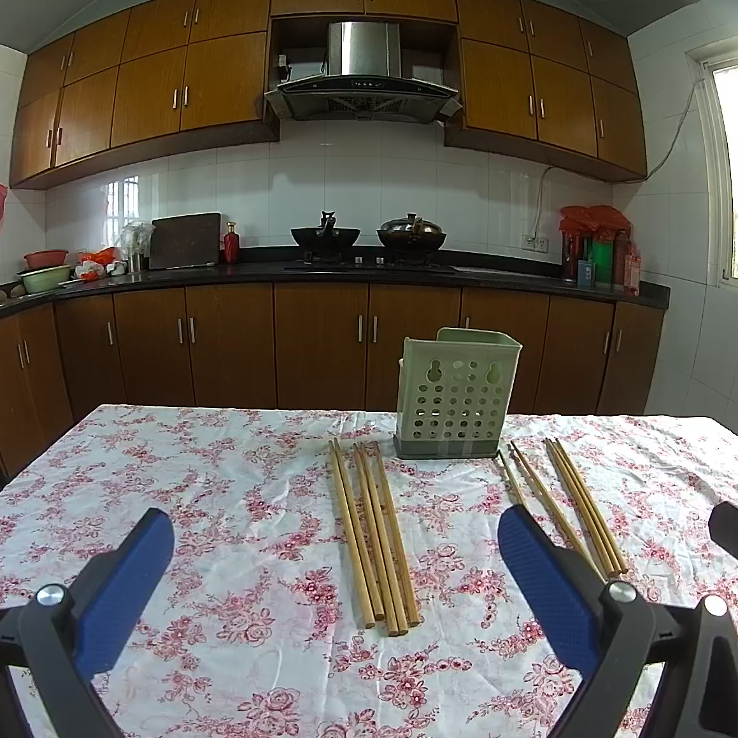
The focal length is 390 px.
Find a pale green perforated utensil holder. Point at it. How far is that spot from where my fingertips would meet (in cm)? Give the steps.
Where the fingertips would meet: at (337, 505), depth ≈ 13.1 cm
Pale green perforated utensil holder: at (458, 396), depth ≈ 41.1 cm
Forward = object depth - fingertip depth = 41.1 - 13.1 = 28.0 cm
Right of the fingertips ≈ 13.0 cm
Down from the fingertips ≈ -4.2 cm
Straight-line distance = √(forward² + right² + down²) = √(28.0² + 13.0² + (-4.2)²) = 31.2 cm
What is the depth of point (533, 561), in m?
0.091
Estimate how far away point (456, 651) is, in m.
0.209
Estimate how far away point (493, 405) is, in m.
0.417
